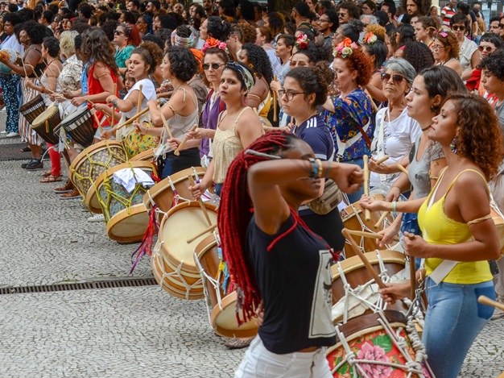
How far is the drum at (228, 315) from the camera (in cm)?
502.7
